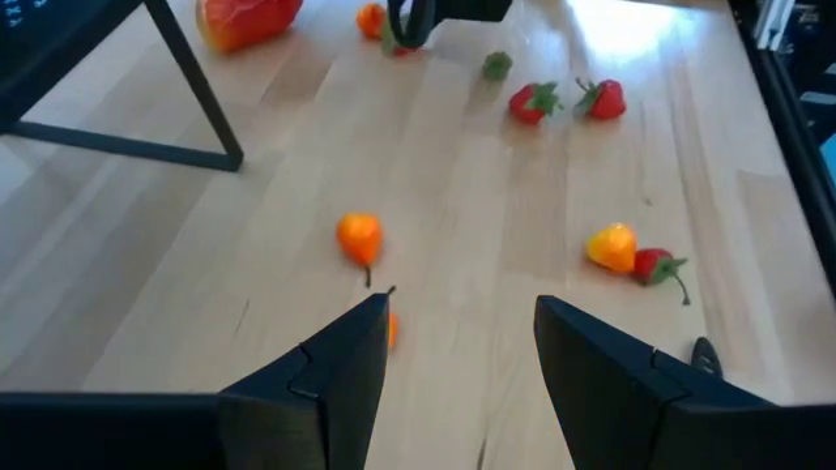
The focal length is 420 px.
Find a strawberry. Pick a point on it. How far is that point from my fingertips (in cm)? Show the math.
Where the fingertips would meet: at (460, 313), depth ≈ 11.0 cm
Strawberry: at (602, 105), depth ≈ 37.2 cm
Forward = object depth - fingertip depth = 37.2 - 11.0 = 26.2 cm
Right of the fingertips ≈ 15.0 cm
Down from the fingertips ≈ -13.8 cm
Straight-line distance = sqrt(forward^2 + right^2 + down^2) = sqrt(26.2^2 + 15.0^2 + (-13.8)^2) = 33.2 cm
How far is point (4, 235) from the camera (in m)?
0.30
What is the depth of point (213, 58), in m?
0.42
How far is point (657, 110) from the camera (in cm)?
39.6
